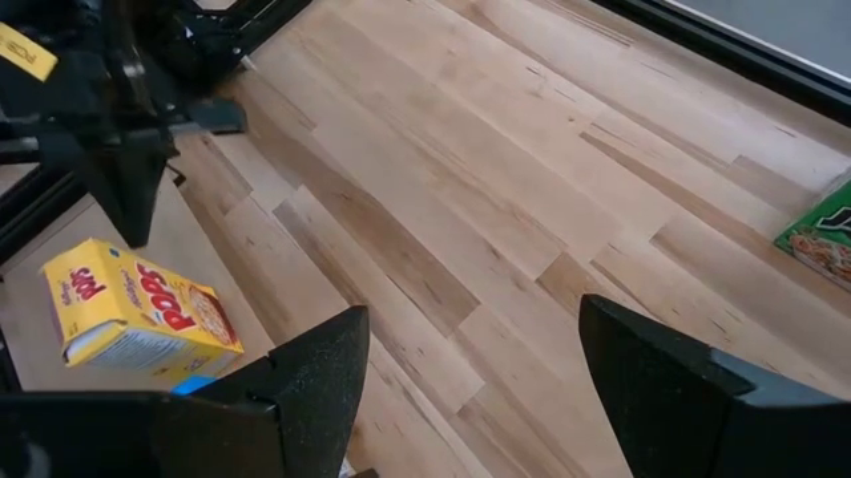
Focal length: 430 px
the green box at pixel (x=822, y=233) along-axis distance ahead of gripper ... 18.5 centimetres
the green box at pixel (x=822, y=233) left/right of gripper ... Right
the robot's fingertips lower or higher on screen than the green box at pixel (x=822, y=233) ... Lower
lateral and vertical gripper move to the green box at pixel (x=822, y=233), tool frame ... 25.8 centimetres to the right / 4.4 centimetres down
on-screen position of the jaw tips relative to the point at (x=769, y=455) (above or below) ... Above
